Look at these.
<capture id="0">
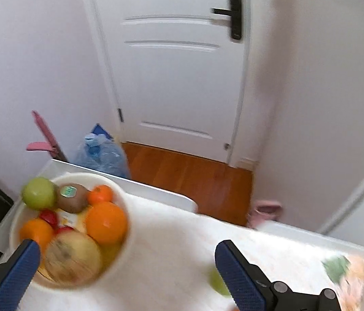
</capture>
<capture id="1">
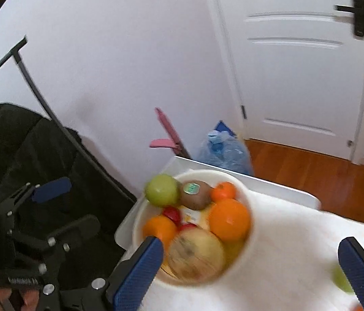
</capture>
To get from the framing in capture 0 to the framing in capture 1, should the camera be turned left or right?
Left
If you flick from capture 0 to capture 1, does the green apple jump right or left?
Right
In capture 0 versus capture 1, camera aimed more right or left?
Right
